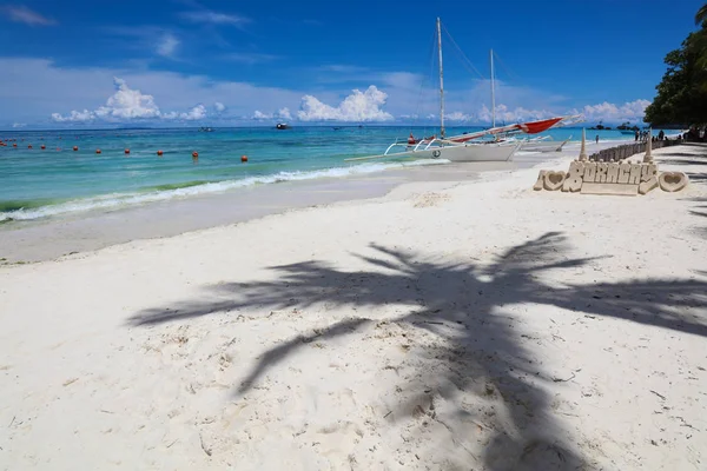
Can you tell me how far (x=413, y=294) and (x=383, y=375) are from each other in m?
1.83

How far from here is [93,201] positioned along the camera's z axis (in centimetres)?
1446

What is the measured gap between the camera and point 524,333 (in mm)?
3721

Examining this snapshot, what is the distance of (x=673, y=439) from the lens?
2473mm

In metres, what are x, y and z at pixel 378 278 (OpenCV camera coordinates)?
(0.32, 0.54, 5.48)

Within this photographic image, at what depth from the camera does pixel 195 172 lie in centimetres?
2511

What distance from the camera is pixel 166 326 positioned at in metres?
4.29

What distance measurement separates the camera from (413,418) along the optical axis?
2654 millimetres

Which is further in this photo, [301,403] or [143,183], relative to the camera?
[143,183]

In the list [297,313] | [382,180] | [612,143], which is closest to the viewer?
[297,313]

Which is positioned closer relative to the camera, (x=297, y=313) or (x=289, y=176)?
(x=297, y=313)

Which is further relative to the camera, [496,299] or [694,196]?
[694,196]

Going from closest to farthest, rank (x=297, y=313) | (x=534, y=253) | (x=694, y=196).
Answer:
(x=297, y=313) < (x=534, y=253) < (x=694, y=196)

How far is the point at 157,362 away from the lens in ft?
11.5

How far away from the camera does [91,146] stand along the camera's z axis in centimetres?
5641

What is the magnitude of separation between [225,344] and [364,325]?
1.17m

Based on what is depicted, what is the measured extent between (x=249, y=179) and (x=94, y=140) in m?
71.6

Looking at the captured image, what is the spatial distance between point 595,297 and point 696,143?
41.2 m

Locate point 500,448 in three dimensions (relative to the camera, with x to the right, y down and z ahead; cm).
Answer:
(81, 117, 242)

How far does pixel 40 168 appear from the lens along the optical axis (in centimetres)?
2736

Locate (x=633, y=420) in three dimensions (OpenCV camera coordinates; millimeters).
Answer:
(1679, 1114, 2629)

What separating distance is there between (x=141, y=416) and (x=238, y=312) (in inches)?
62.8

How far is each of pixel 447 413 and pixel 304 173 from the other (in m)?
21.0
